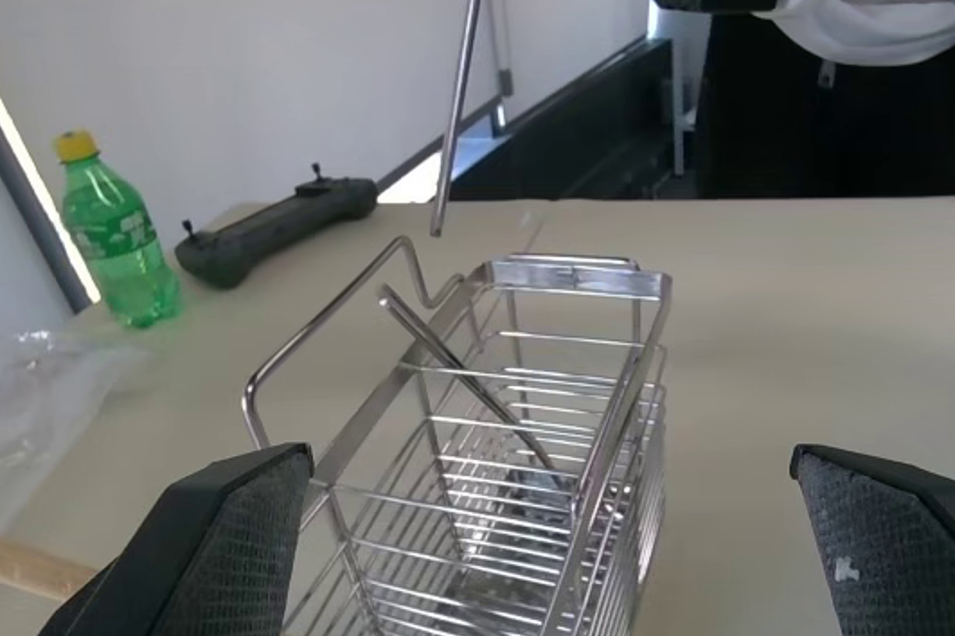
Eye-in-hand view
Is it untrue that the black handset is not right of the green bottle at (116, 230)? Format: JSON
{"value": "yes"}
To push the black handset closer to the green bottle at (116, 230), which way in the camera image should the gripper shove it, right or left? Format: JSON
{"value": "left"}
